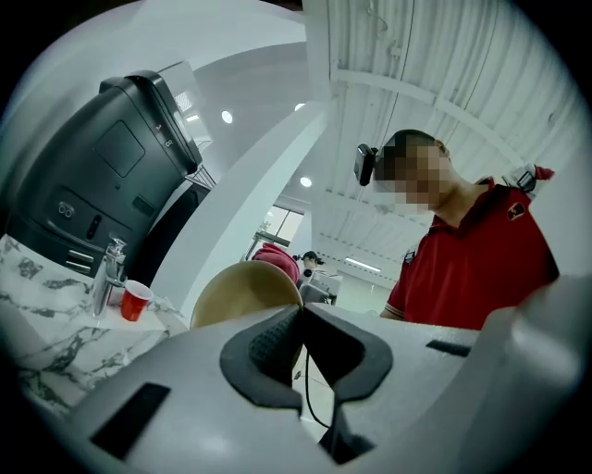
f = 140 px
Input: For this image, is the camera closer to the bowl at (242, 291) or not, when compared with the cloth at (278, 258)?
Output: yes
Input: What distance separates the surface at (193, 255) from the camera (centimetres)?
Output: 47.0 centimetres or so.
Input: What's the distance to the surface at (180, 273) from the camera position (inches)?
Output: Approximately 17.4 inches.
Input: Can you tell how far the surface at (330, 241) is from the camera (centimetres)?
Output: It's 424.5 centimetres away.
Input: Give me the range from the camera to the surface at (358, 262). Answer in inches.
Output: It's 179.4 inches away.
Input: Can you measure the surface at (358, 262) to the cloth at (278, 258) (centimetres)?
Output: About 497.3 centimetres apart.
